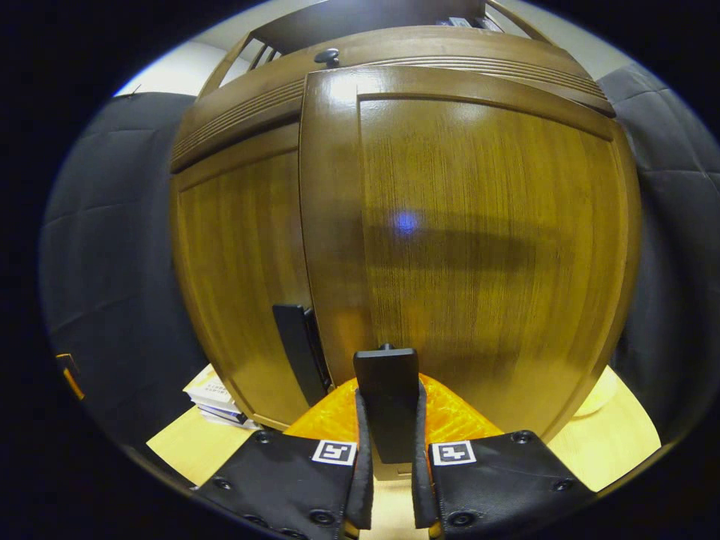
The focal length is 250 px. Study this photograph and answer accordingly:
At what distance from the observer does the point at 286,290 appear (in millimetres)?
224

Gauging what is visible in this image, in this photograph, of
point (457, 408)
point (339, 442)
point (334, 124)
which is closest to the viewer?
point (339, 442)

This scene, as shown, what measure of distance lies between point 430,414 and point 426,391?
0.022m

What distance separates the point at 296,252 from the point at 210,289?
0.158 metres

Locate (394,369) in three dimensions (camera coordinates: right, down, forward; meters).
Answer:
(0.016, 0.056, 0.109)

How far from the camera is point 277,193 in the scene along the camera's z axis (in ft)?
0.655

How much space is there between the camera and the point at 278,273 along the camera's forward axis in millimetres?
222

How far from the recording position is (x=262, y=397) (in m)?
0.321

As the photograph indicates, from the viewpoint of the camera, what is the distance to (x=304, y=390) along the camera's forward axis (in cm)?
23.1

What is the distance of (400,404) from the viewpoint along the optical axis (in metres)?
0.108

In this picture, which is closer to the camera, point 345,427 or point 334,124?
point 345,427

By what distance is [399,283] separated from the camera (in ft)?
0.500

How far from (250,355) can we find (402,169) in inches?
11.90

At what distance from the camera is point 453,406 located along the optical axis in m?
0.092

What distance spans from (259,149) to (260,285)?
15.4cm

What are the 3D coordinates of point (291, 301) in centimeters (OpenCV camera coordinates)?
(-6.6, 3.3, 22.4)

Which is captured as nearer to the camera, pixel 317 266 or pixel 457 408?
pixel 457 408

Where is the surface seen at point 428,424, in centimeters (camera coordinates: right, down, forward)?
(2.6, 7.5, 8.0)

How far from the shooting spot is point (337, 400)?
105 mm

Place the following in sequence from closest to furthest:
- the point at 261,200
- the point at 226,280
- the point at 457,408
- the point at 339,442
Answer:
the point at 339,442, the point at 457,408, the point at 261,200, the point at 226,280

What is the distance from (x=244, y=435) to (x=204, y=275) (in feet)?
1.490

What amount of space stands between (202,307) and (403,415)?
0.309 meters

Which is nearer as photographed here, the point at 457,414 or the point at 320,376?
the point at 457,414
